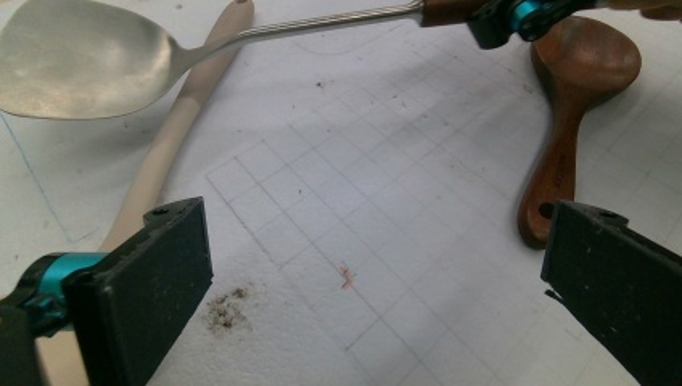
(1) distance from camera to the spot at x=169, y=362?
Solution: Roughly 0.141 m.
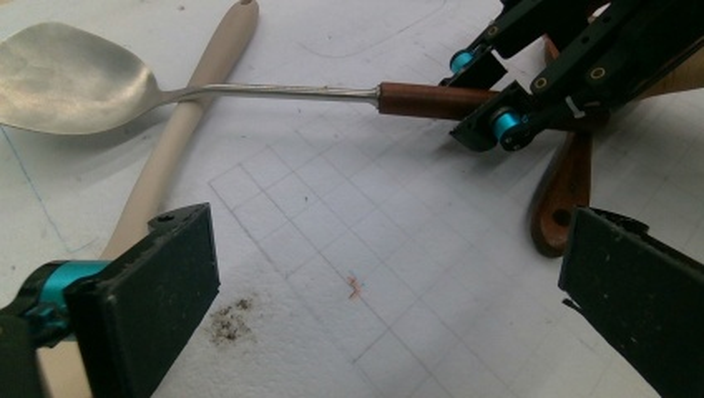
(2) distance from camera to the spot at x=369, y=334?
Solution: Roughly 0.152 m.
